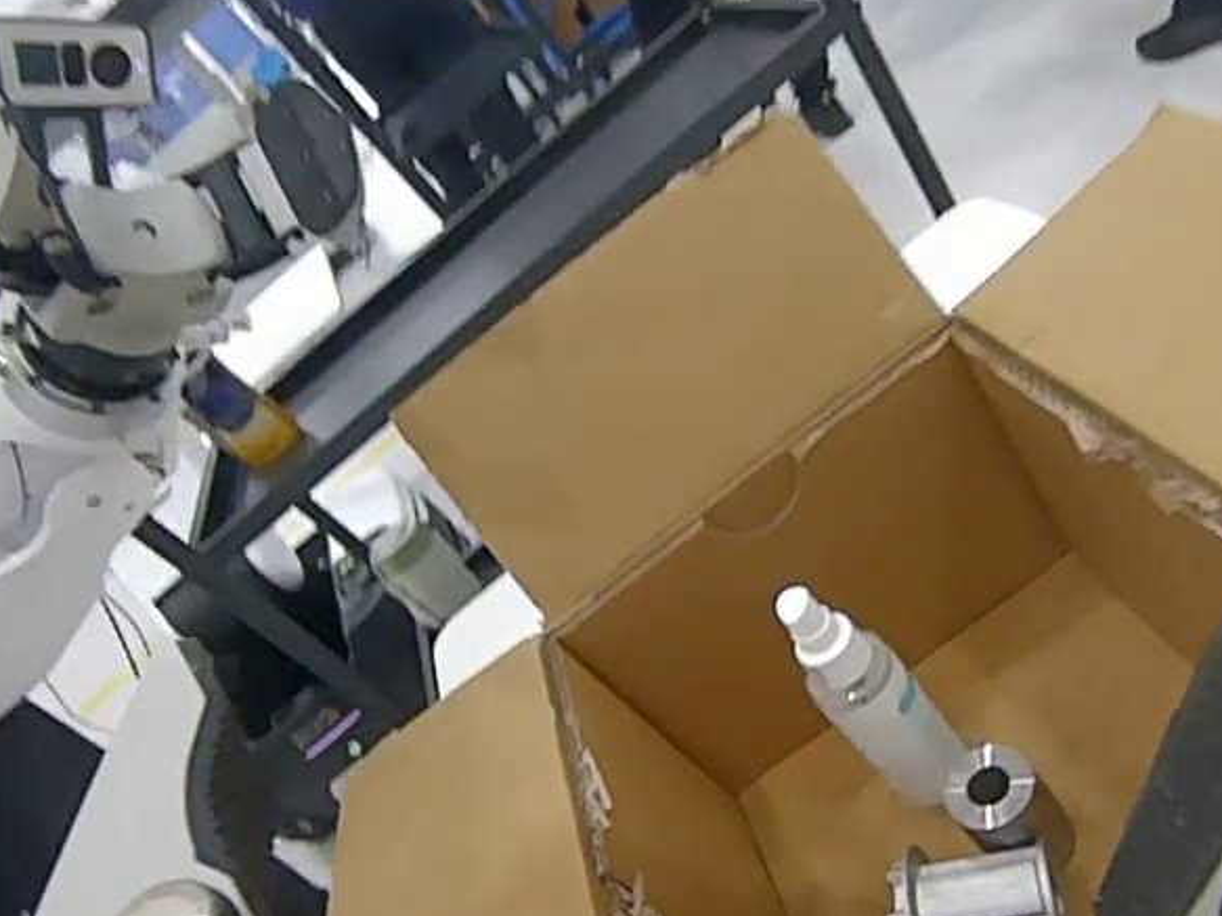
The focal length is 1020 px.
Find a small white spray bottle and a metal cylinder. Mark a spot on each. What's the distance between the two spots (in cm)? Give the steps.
Small white spray bottle: pixel (854, 675), depth ≈ 41.4 cm
Metal cylinder: pixel (994, 797), depth ≈ 40.4 cm
Difference across the image ≈ 7.2 cm
Depth difference = 41.4 - 40.4 = 1.0 cm
Distance = √(difference across the image² + depth difference²) = √(7.2² + 1.0²) = 7.3 cm
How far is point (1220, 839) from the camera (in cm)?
8.4
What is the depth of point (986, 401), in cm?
46.7
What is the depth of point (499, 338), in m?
0.445
